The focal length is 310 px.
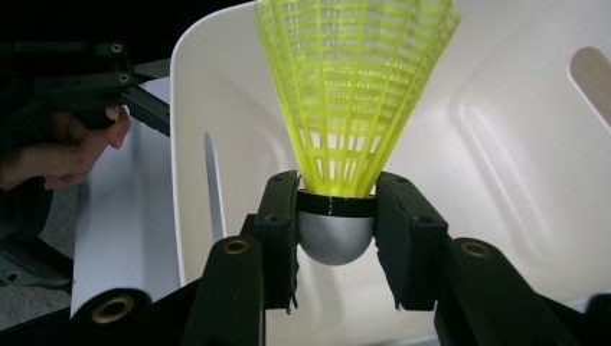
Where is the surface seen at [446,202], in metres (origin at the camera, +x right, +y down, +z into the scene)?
(0.122, 0.026, 0.271)

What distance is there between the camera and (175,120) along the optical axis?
148 mm

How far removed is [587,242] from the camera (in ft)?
0.735

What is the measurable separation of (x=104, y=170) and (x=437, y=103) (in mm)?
331

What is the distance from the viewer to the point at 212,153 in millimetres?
208

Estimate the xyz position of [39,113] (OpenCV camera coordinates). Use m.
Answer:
(-0.147, -0.033, 0.172)

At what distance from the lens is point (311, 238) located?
91 mm

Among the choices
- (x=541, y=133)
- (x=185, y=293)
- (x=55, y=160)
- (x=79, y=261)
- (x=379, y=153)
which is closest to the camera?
(x=185, y=293)

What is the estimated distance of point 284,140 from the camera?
0.955 ft

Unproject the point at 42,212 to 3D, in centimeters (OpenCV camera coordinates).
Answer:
(-21.2, 3.2, 25.1)

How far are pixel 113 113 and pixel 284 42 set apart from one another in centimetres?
17.5

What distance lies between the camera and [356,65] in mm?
78

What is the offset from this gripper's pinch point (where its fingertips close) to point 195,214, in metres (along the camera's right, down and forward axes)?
(-0.058, 0.012, 0.028)

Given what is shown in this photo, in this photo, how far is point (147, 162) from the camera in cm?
30.9

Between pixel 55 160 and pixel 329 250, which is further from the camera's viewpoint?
pixel 55 160

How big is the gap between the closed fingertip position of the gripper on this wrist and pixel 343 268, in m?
0.162

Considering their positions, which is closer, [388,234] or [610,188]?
[388,234]

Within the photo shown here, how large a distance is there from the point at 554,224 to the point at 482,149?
0.082 meters

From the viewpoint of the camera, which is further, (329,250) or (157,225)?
(157,225)

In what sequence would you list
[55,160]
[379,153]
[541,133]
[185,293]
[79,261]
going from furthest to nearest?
1. [79,261]
2. [541,133]
3. [55,160]
4. [379,153]
5. [185,293]

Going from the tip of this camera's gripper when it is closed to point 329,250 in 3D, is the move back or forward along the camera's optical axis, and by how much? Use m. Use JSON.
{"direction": "back", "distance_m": 0.022}

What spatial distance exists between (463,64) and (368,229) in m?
0.235

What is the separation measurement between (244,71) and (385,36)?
0.513 feet

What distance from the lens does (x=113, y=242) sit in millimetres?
278

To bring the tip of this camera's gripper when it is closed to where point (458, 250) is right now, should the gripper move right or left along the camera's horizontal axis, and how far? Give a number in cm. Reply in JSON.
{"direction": "right", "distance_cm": 2.4}

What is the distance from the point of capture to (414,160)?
0.948ft
